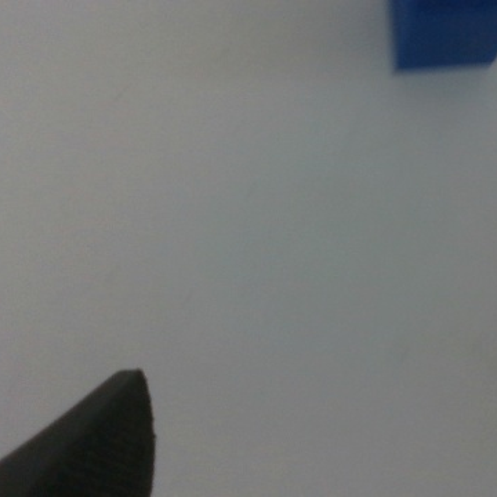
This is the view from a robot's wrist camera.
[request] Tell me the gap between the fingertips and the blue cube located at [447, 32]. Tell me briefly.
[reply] The blue cube located at [447, 32] sits 0.221 meters from the gripper's fingertips.
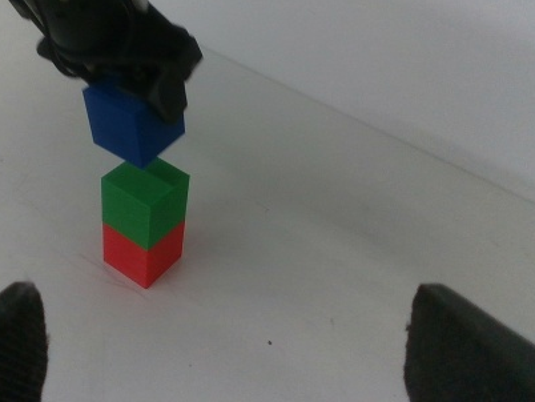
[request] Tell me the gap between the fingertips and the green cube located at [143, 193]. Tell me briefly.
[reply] The green cube located at [143, 193] sits 0.348 meters from the gripper's fingertips.
